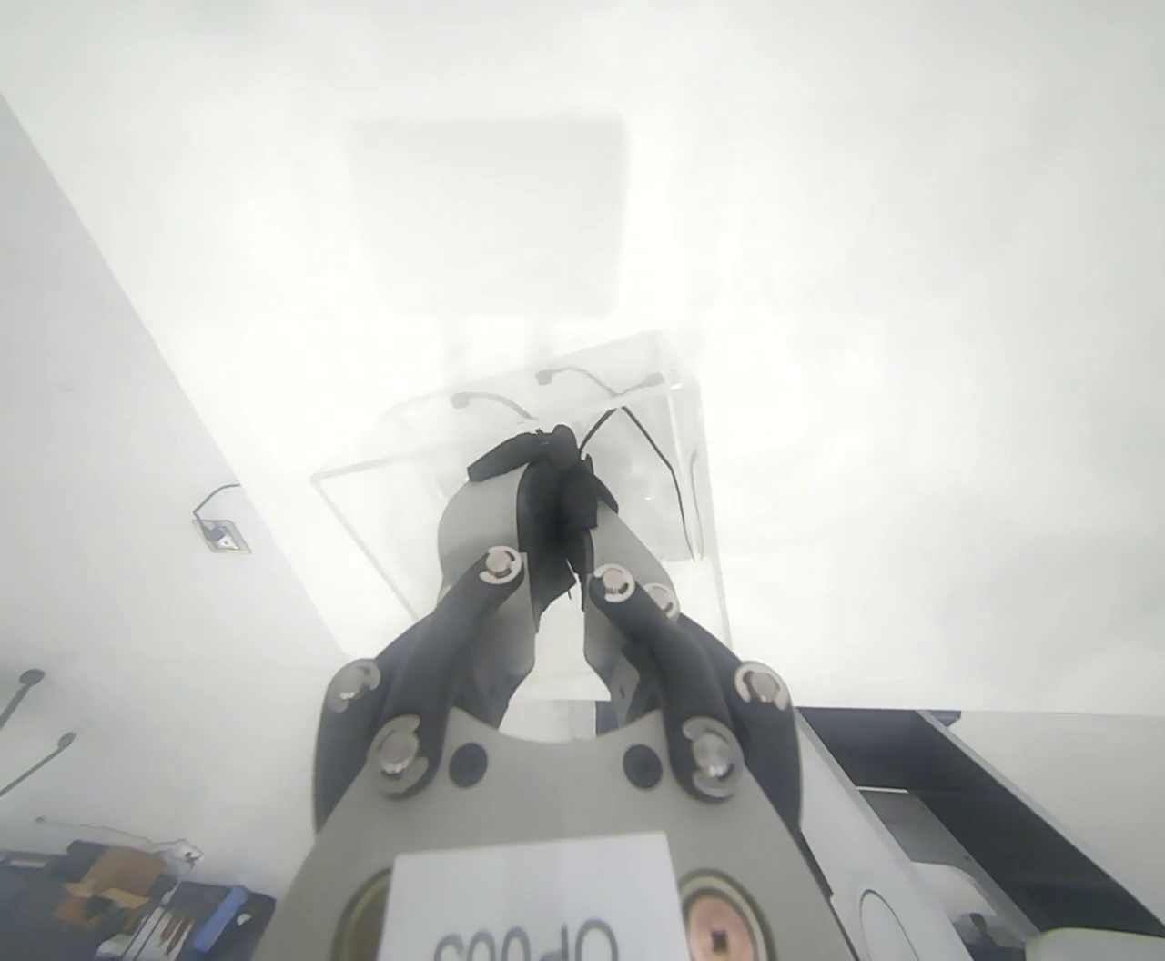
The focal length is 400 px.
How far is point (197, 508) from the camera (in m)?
1.077
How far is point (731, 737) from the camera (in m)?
0.062
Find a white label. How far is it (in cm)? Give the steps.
Position in the image: (584, 899)
Endpoints: (389, 896), (677, 896)
Span in pixels = 677 - 389 = 288 px
Real span ≈ 3.4 cm
Distance = focal length · real span / span in pixels = 400 · 3.4 / 288 = 4.7 cm
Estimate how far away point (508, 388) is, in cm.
12.8
